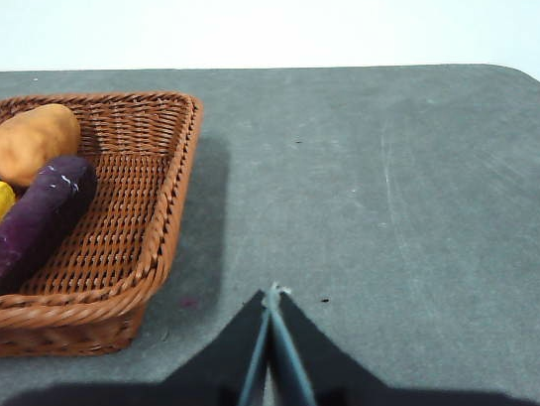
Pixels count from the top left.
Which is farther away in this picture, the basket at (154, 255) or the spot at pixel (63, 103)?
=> The spot at pixel (63, 103)
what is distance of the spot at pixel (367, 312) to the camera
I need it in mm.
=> ~283 mm
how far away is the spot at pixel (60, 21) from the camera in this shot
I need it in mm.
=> ~654 mm
